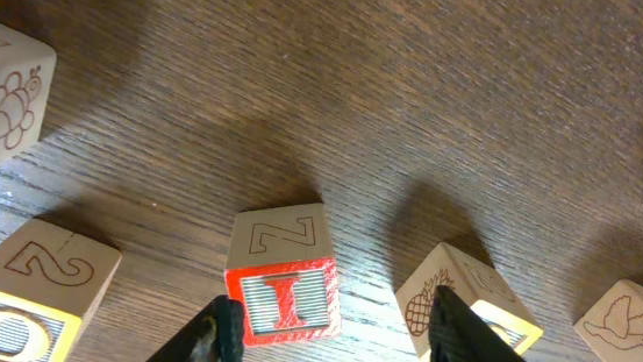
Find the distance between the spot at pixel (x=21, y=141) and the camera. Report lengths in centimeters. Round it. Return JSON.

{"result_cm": 10}

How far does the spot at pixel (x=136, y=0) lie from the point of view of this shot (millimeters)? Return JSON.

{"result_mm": 99}

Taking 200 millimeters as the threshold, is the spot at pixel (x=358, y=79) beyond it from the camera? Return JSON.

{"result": false}

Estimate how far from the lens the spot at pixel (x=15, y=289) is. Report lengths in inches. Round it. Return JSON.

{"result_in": 4}

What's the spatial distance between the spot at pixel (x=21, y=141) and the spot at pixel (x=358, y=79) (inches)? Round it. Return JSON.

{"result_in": 4}

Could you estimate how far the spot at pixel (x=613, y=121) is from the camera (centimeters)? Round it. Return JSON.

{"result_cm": 13}

